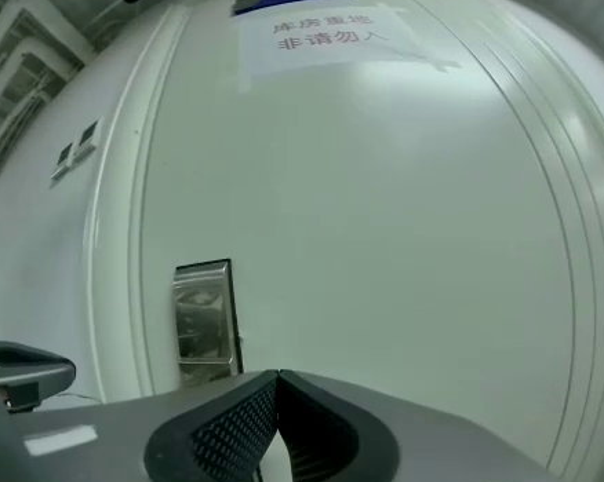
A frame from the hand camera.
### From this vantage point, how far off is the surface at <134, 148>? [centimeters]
approximately 27 cm

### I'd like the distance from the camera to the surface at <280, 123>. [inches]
approximately 9 in

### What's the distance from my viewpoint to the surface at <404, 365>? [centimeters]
approximately 17 cm

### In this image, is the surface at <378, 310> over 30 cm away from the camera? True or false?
false

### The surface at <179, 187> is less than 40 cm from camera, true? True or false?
true

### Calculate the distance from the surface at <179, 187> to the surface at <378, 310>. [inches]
approximately 10 in

